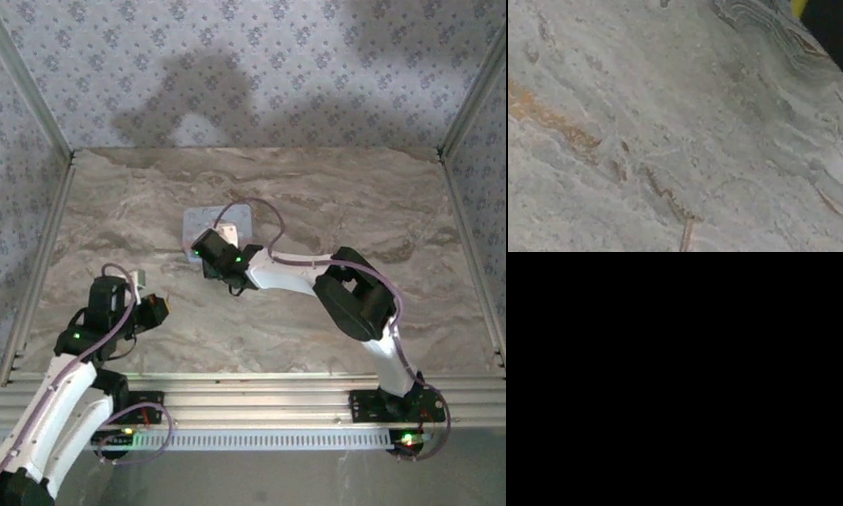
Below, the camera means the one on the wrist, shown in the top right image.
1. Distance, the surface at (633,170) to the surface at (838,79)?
13.9 cm
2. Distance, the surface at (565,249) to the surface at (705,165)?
7.1 cm
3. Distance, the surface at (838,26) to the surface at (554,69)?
9.6 cm
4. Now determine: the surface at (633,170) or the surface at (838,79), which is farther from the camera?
the surface at (838,79)
